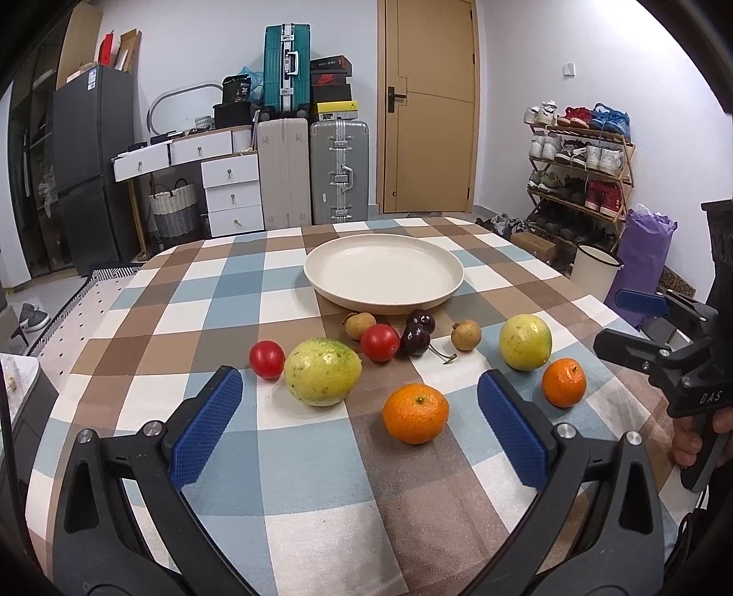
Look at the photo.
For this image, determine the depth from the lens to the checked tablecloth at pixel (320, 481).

Depth: 140 mm.

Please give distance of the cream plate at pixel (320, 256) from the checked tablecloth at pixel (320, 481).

approx 284 mm

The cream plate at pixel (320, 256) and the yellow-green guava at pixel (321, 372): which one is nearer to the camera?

Going with the yellow-green guava.

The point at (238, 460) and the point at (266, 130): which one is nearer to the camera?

The point at (238, 460) is nearer the lens.

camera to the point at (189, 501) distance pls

Approximately 112 mm.

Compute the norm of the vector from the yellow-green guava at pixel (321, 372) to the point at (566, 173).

1842 mm or so.

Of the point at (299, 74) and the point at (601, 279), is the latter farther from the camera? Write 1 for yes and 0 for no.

0

